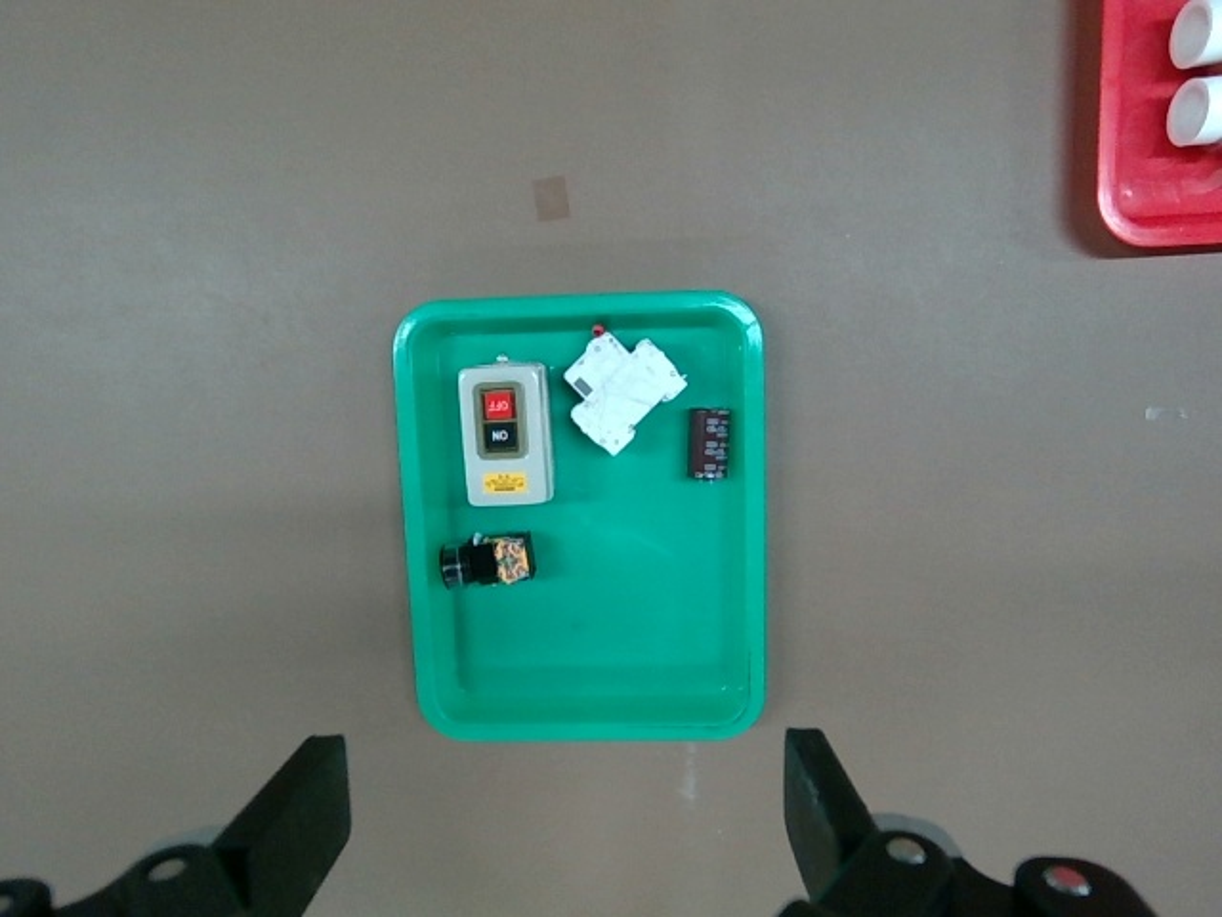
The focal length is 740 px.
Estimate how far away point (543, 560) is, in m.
0.573
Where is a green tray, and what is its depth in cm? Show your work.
Pixel: (573, 688)
Edge pixels: (576, 294), (588, 741)
Apparent size = √((588 − 576)² + (741 − 294)²) = 447 px
Actual size ≈ 33.4 cm
Distance from the camera = focal length × actual size ÷ apparent size = 740 × 33.4 ÷ 447 = 55.3 cm
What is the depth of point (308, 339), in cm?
55.9
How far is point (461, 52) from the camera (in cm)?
52.5
